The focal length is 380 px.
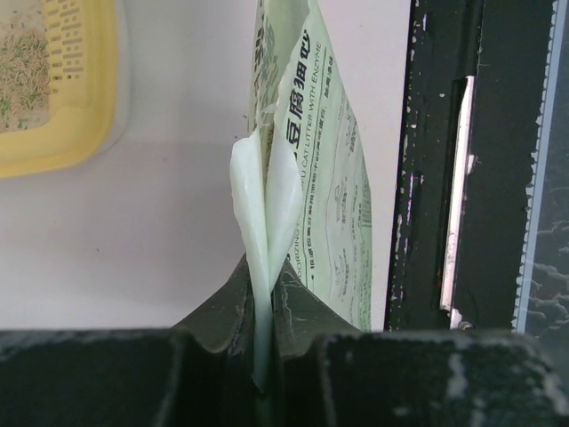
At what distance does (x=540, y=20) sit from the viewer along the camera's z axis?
356 mm

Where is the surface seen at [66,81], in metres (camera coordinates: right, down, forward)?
(-0.206, -0.125, 0.350)

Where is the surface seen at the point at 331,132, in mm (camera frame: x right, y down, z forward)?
(24, -42, 199)

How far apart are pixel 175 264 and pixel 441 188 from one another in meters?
0.31

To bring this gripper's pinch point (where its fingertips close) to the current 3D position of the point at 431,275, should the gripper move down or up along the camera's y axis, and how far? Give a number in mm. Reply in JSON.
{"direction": "down", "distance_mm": 46}

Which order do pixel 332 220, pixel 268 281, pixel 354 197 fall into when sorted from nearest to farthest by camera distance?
1. pixel 268 281
2. pixel 332 220
3. pixel 354 197

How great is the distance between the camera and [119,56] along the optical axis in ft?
1.20

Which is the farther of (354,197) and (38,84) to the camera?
(38,84)

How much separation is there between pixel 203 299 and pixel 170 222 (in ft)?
0.32

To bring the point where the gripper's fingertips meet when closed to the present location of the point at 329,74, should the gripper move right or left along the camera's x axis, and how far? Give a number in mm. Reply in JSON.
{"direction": "right", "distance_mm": 30}

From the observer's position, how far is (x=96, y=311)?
1.565 feet

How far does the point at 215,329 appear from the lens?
0.07 meters

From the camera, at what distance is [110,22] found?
349 millimetres

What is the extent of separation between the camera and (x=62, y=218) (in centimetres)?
47.2

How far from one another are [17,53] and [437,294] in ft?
1.83

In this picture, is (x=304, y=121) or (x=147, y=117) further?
(x=147, y=117)

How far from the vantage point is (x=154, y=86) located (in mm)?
432

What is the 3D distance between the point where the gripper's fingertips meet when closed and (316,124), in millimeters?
69

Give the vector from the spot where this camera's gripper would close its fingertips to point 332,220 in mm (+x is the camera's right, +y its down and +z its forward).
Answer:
(33, -15, 62)

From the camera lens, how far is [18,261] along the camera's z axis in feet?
1.61

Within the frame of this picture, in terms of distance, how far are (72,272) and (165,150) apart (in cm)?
20.5

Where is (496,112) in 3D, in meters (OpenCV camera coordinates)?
(0.202, -0.096, 0.370)

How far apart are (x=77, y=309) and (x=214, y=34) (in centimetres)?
37.9

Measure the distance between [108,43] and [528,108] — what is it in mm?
398

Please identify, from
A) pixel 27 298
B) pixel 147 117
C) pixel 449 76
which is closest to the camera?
pixel 449 76

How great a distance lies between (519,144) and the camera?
0.37 meters

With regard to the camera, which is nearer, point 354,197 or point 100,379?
point 100,379
